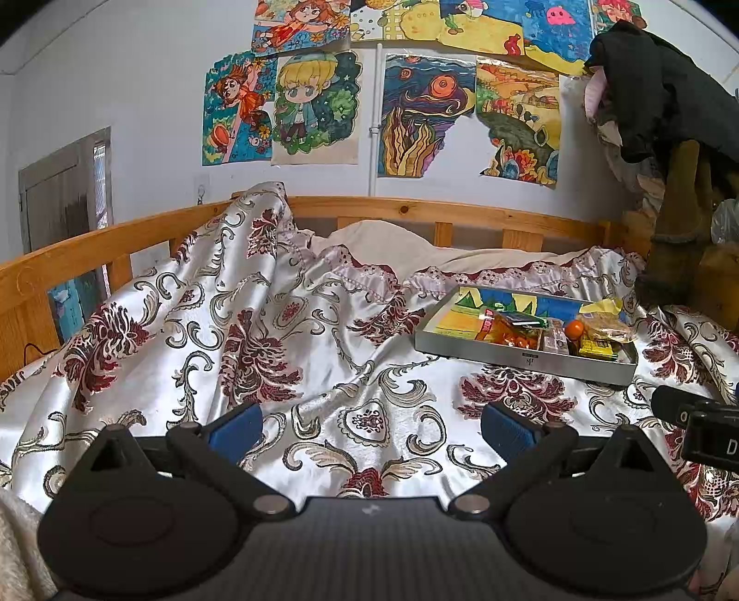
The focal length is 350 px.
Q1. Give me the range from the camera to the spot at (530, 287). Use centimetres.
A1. Its depth is about 73.2 cm.

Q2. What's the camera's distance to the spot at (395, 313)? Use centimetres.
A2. About 62.8 cm.

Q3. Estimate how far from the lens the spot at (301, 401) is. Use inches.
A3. It's roughly 13.9 in from the lens.

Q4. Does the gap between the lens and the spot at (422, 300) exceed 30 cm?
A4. Yep

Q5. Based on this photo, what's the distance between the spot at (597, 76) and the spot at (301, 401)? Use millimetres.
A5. They're about 934 mm apart.

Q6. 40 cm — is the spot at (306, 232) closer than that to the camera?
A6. Nope

